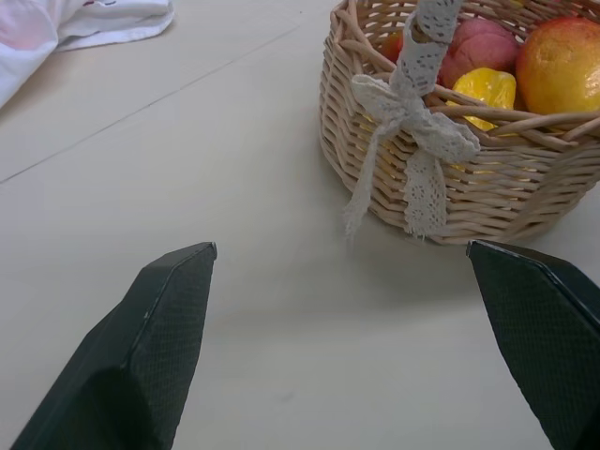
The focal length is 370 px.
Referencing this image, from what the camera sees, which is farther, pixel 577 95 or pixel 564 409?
pixel 577 95

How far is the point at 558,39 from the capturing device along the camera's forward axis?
245 mm

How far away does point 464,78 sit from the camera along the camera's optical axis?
27.5 centimetres

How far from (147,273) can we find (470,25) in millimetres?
329

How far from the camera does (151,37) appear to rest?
43.6 cm

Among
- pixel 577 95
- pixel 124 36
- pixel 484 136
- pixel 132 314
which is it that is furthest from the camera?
pixel 124 36

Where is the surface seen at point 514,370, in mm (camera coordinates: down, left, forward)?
(32, -48, 81)

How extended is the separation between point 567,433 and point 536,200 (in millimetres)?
166

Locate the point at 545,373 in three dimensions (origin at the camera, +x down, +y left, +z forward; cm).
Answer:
(2.9, -4.8, 7.1)

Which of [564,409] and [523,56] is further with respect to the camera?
[523,56]

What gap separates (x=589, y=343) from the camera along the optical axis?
0.06m

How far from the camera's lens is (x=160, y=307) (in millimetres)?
65

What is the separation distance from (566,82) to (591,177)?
0.260 feet

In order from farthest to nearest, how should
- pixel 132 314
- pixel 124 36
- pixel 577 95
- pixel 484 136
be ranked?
pixel 124 36 > pixel 577 95 > pixel 484 136 > pixel 132 314

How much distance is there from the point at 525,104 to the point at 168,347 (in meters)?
0.29

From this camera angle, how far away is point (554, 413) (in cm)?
6.9

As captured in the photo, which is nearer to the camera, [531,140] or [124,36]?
[531,140]

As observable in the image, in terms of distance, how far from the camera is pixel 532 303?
74mm

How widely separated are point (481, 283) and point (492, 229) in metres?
0.14

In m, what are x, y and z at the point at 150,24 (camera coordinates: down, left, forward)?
(-0.241, 0.178, 0.438)

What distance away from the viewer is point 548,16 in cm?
29.6

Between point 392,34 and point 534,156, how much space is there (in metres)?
0.17

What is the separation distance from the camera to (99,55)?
41.3 cm
